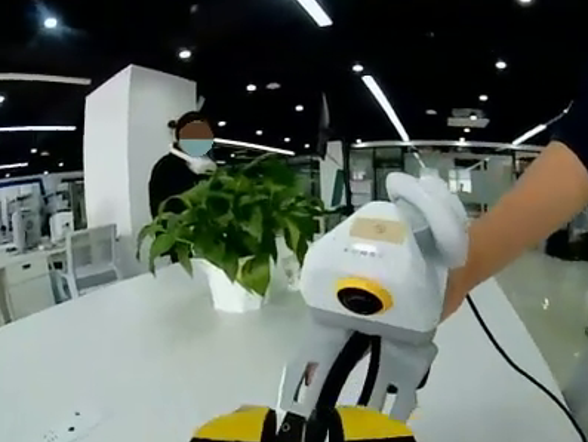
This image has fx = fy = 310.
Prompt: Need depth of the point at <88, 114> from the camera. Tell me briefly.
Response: Roughly 305.4 centimetres from the viewpoint.

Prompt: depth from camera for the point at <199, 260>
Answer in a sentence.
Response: The depth is 65.9 centimetres.

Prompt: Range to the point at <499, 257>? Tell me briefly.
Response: Somewhere near 20.7 centimetres.

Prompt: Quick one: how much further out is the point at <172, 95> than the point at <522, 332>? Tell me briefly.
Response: Approximately 282.3 centimetres.

